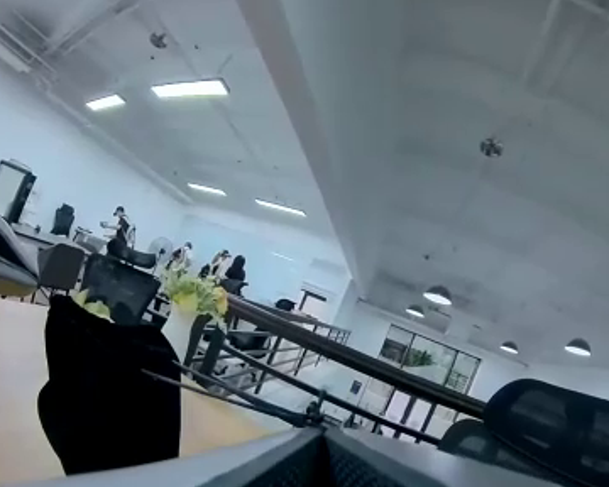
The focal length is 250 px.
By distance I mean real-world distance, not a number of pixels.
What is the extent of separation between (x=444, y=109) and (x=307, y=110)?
1697 mm

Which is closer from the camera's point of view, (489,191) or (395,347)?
(489,191)

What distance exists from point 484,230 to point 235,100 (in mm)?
3943

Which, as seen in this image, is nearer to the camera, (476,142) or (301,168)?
(476,142)

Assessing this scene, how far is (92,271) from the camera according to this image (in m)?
1.41

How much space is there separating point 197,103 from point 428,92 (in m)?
3.13

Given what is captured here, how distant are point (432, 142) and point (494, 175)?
2.736ft

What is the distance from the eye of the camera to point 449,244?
13.038 feet

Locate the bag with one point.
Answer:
(109, 384)

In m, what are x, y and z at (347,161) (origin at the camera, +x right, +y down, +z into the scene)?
(0.354, -0.703, 2.164)

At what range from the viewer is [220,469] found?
0.06m

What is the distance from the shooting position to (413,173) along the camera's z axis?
127.97 inches

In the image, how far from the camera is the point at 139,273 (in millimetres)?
1591

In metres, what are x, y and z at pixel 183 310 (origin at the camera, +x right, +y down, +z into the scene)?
(-0.304, 0.156, 0.595)

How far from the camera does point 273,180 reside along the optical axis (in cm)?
467.3

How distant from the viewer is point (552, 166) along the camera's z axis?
202.2 cm

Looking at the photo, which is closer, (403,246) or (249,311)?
(249,311)

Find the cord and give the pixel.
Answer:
(271, 410)

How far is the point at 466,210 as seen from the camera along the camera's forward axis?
10.667 ft
